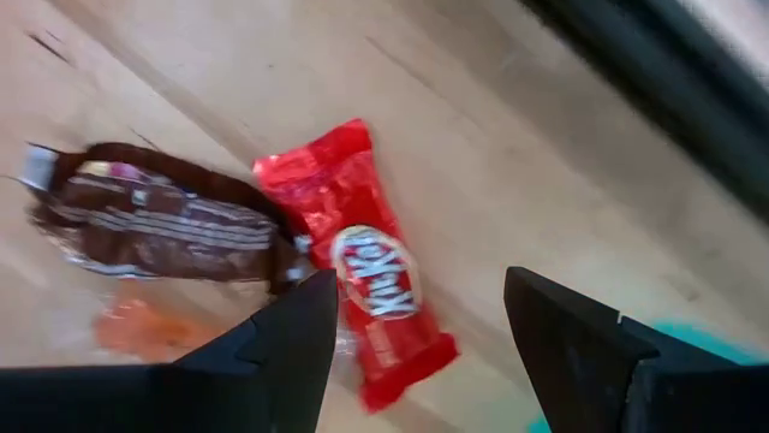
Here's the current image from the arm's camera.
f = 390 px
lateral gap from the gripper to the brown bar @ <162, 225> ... Left 0.077 metres.
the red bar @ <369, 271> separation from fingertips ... 0.023 metres.
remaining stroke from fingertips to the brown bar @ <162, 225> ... 0.009 metres.
